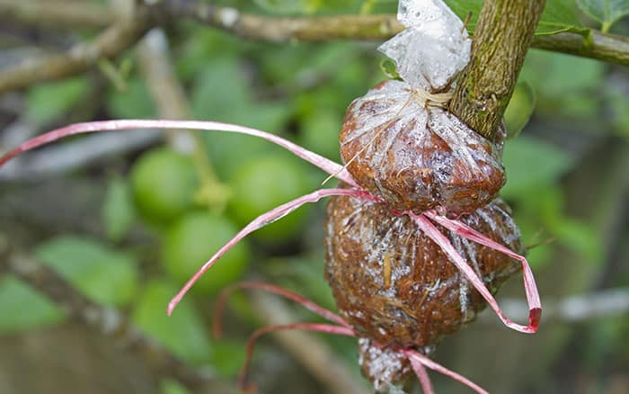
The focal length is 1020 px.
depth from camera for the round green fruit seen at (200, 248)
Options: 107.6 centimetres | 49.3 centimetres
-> 49.3 centimetres
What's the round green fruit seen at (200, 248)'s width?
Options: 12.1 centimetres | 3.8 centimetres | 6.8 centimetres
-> 3.8 centimetres
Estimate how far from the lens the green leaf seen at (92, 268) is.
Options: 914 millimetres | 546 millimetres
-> 546 millimetres
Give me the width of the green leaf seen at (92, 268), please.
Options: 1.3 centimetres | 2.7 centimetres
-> 2.7 centimetres
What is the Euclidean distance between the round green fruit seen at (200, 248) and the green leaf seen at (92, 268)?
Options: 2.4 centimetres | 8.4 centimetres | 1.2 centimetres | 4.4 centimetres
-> 8.4 centimetres
